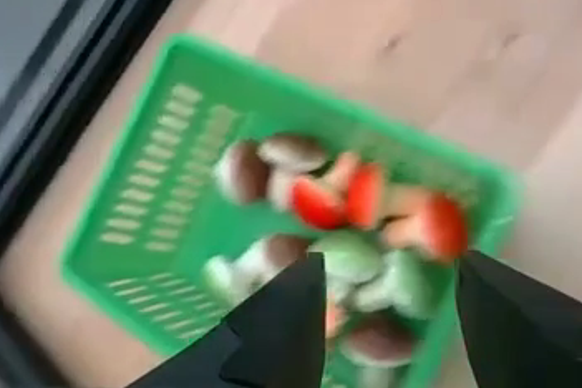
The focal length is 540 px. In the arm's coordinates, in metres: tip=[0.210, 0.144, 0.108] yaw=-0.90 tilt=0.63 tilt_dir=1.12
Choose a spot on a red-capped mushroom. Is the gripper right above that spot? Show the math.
Red-capped mushroom: at (431, 229)
Spot straight below the gripper: (452, 295)
Gap right in the picture ≈ -0.004 m
Gap up in the picture ≈ 0.025 m
Picture right, in the arm's axes = (cos(yaw), sin(yaw)) = (cos(-0.90), sin(-0.90)) = (0.622, -0.783)
Picture up, in the arm's axes = (-sin(yaw), cos(yaw)) = (0.783, 0.622)
Move = gap right × picture right + gap up × picture up = -0.004 × (0.622, -0.783) + 0.025 × (0.783, 0.622) = (0.017, 0.019) m
Target = tip + move = (0.210, 0.144) + (0.017, 0.019) = (0.227, 0.163) m
Distance to move = √(0.017² + 0.019²) = 0.025 m
Lined up (within 0.02 m)? 0.025 ≥ 0.02, so no
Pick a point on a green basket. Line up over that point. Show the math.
Green basket: at (160, 224)
Spot straight below the gripper: (452, 295)
Gap right in the picture ≈ -0.130 m
Gap up in the picture ≈ 0.033 m
Picture right, in the arm's axes = (cos(yaw), sin(yaw)) = (cos(-0.90), sin(-0.90)) = (0.622, -0.783)
Picture up, in the arm's axes = (-sin(yaw), cos(yaw)) = (0.783, 0.622)
Move = gap right × picture right + gap up × picture up = -0.130 × (0.622, -0.783) + 0.033 × (0.783, 0.622) = (-0.055, 0.122) m
Target = tip + move = (0.210, 0.144) + (-0.055, 0.122) = (0.155, 0.266) m
Distance to move = √((-0.055)² + 0.122²) = 0.134 m
Lined up before the move (within 0.02 m)? 0.134 ≥ 0.02, so no
